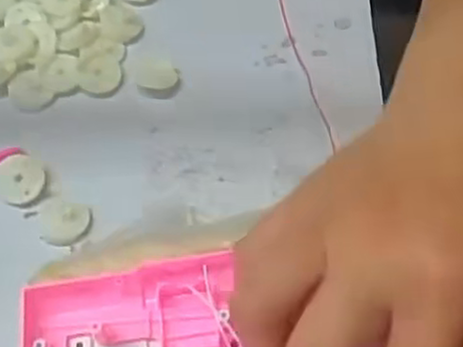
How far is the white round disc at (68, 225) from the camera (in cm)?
34.2
